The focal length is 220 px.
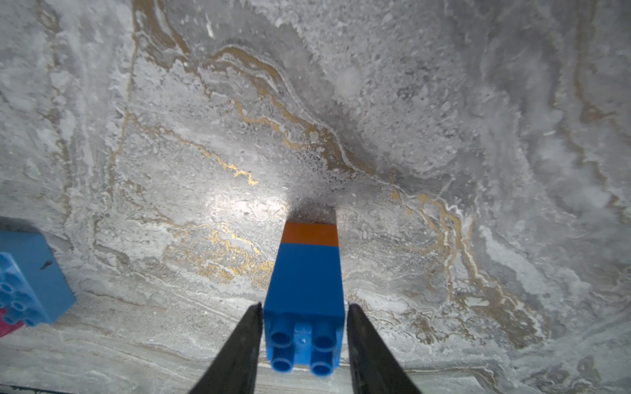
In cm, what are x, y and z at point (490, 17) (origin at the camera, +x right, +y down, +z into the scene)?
(7.8, -6.9, 9.2)

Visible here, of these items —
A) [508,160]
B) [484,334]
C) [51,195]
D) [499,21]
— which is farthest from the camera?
[484,334]

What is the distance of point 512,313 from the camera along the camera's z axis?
156 millimetres

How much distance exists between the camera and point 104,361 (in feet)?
0.687

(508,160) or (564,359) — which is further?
(564,359)

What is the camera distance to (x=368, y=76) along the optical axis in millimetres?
104

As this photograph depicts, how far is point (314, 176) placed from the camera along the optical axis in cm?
12.4

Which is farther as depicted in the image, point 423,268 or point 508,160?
point 423,268

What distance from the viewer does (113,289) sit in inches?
6.72

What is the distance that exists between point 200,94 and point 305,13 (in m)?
0.061

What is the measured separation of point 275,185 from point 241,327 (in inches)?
2.75

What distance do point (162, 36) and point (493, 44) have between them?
149 mm

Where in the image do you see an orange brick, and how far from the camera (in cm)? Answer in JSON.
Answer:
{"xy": [309, 233], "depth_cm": 12.6}

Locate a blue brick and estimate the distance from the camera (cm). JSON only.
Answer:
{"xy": [304, 289], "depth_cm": 9.3}

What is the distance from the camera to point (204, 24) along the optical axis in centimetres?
10.0

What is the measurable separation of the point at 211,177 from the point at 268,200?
0.115 ft

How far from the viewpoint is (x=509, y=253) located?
13.7 centimetres

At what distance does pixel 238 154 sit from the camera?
12.2 centimetres

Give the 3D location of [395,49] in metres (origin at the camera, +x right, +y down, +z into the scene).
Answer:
(0.040, -0.060, 0.099)
